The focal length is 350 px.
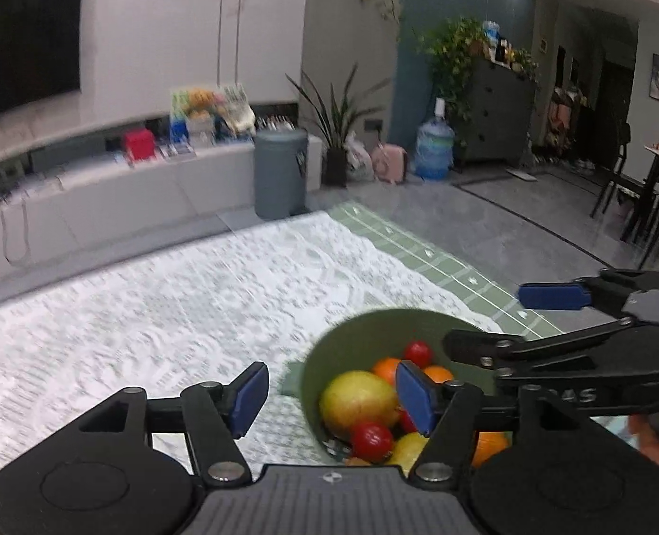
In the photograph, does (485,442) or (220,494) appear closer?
(220,494)

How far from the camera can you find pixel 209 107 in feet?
5.120

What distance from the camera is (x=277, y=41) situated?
163.9 cm

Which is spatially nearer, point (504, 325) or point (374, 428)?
point (374, 428)

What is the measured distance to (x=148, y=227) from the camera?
1463 millimetres

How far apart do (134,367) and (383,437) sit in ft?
0.914

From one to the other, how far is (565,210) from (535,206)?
355 millimetres

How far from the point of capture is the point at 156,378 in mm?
334

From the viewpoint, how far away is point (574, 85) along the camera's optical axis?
375.2 centimetres

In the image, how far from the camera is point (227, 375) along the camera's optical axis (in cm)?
35.1

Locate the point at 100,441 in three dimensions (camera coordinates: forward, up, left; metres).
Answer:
(0.059, -0.038, 0.051)

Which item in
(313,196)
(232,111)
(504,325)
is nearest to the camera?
(504,325)

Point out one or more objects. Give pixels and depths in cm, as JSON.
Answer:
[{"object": "large yellow-green fruit", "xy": [357, 402], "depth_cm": 26.8}, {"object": "yellow pear", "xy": [408, 448], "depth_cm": 23.2}, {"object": "green bowl", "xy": [368, 333], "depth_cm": 32.7}]

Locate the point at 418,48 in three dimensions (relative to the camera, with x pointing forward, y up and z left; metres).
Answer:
(2.143, 1.588, -0.631)

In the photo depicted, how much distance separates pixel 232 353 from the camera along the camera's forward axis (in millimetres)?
379

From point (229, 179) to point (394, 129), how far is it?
4.524ft

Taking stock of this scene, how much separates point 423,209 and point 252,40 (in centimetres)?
132.3

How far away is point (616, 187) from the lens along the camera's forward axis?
2.412 m
